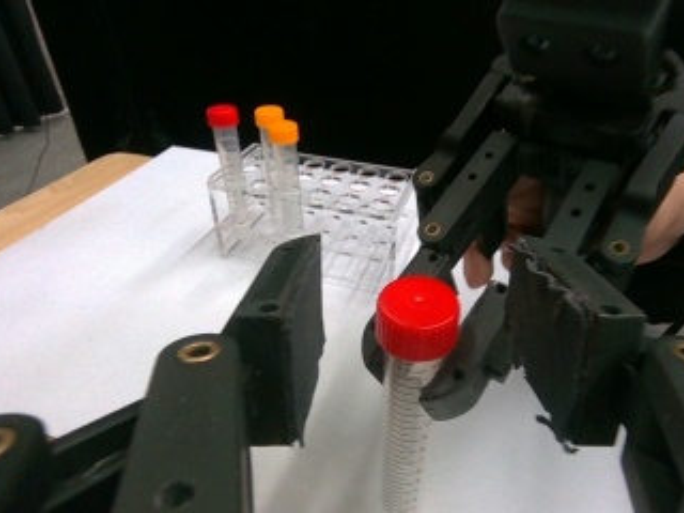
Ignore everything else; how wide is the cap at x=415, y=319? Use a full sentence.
The real-world width of the cap at x=415, y=319 is close to 20 millimetres.
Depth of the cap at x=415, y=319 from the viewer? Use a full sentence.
The distance between the camera and the cap at x=415, y=319 comes out to 112 millimetres.
